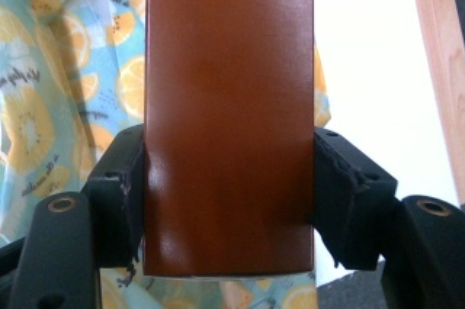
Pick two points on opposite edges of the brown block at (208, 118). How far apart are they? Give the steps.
Actual size ≈ 4.6 cm
Endpoints: (146, 118), (311, 118)
Apparent size = 311 - 146 = 165 px
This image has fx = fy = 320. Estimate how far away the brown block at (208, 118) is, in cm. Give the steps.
Distance = focal length · actual size / apparent size = 320 · 4.6 / 165 = 8.9 cm
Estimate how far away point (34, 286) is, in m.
0.047
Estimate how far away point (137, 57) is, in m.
0.243
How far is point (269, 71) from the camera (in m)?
0.089
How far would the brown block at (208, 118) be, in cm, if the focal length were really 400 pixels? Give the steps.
Distance = focal length · actual size / apparent size = 400 · 4.6 / 165 = 11.2 cm
